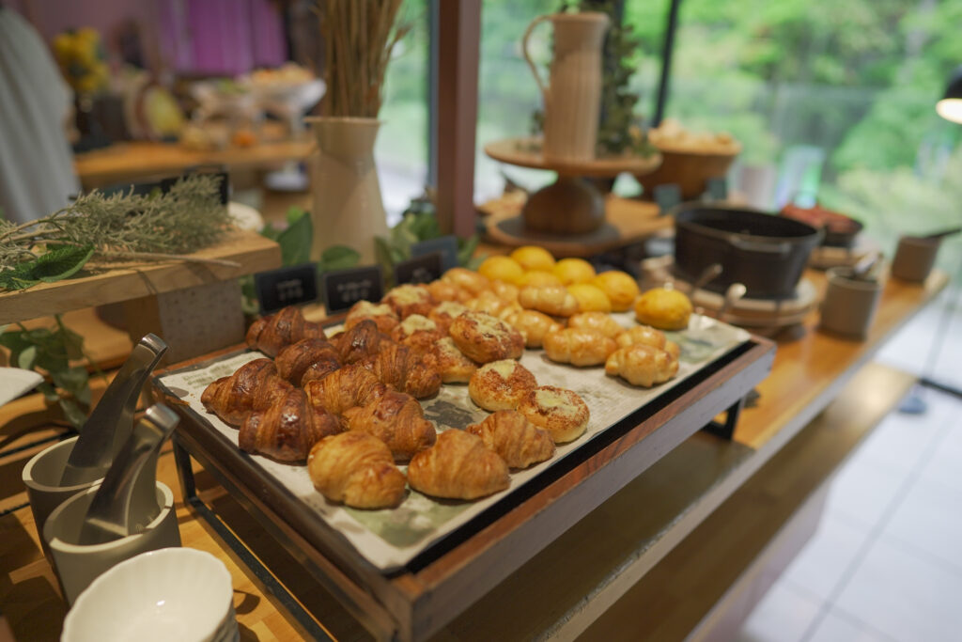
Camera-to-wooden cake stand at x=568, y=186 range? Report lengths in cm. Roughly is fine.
126 cm.

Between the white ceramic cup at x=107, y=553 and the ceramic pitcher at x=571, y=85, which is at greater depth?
The ceramic pitcher.

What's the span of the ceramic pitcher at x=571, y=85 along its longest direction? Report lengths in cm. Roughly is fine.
23 cm.

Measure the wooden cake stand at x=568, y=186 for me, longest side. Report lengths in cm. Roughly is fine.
29 cm.

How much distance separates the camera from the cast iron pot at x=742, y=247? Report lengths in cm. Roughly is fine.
107 cm.

